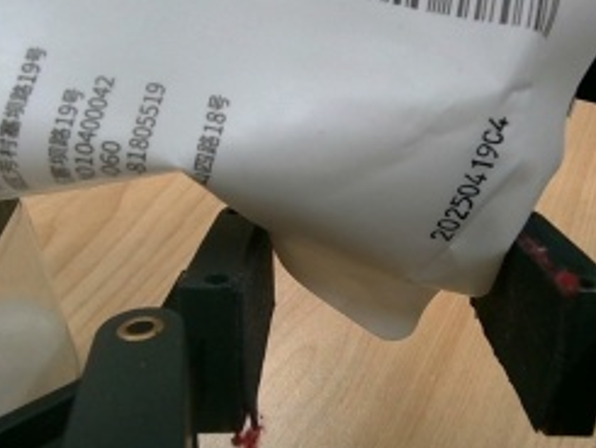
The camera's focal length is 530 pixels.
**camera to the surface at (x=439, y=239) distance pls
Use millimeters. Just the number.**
68

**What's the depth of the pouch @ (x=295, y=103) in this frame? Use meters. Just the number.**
0.058

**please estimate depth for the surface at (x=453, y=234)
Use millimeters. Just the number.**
68

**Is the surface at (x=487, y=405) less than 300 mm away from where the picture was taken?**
yes

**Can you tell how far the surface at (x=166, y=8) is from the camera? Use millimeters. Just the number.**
62

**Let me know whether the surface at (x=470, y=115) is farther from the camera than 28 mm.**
yes

